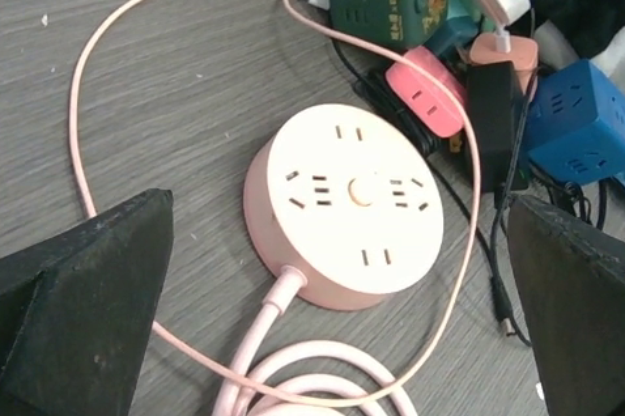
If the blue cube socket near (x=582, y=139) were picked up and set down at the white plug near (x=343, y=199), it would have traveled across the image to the left.
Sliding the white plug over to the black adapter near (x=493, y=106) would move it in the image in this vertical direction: up.
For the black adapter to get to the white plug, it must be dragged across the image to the left.
